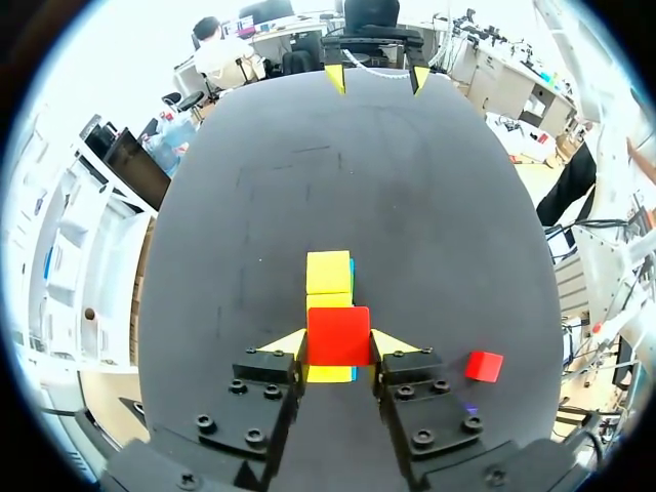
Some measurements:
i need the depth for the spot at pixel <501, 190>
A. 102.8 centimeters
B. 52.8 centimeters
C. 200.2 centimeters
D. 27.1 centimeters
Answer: D. 27.1 centimeters
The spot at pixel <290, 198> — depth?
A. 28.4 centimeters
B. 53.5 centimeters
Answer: A. 28.4 centimeters
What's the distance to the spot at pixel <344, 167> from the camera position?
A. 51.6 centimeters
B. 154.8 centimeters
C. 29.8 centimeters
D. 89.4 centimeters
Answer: C. 29.8 centimeters
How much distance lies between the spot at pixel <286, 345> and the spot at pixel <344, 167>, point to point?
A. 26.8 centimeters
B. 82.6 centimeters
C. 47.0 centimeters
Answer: A. 26.8 centimeters
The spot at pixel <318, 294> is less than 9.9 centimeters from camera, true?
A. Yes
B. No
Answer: B. No
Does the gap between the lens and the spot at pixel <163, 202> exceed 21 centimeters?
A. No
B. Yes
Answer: B. Yes
